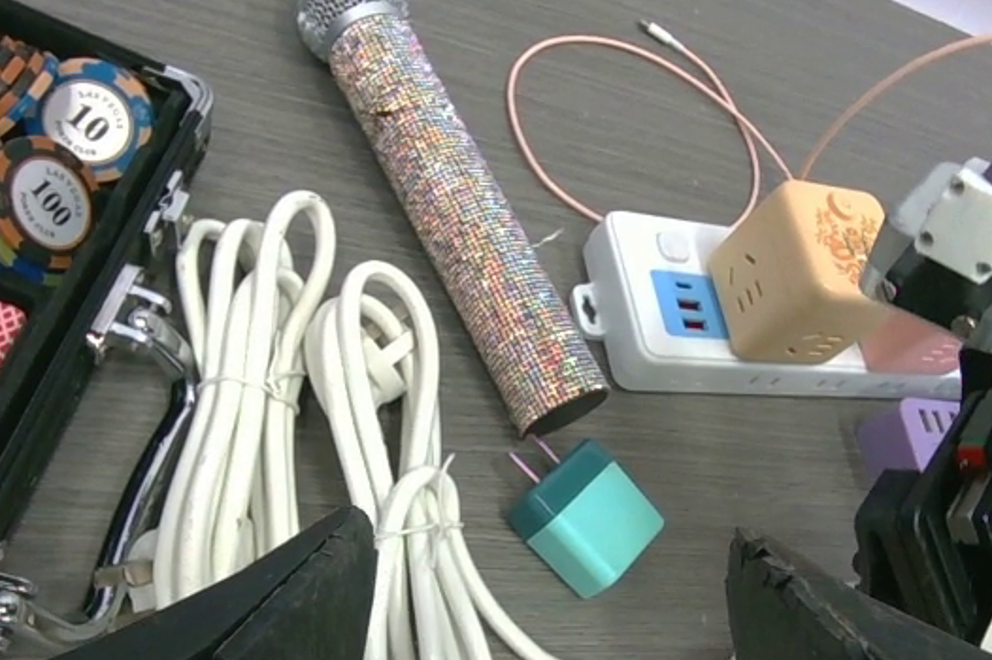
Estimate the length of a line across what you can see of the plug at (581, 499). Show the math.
Actual size ≈ 4.5 cm
Edges: (532, 549), (618, 464)
Size in the image = √((618 − 532)² + (549 − 464)²) = 121 px
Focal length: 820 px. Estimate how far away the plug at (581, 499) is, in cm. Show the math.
Depth = focal length × actual size / size in the image = 820 × 4.5 / 121 = 30.5 cm
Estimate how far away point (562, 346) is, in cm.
30.8
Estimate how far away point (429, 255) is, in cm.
34.7
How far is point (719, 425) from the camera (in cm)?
37.6
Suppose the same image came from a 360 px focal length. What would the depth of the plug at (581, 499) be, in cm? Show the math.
Depth = focal length × actual size / size in the image = 360 × 4.5 / 121 = 13.4 cm
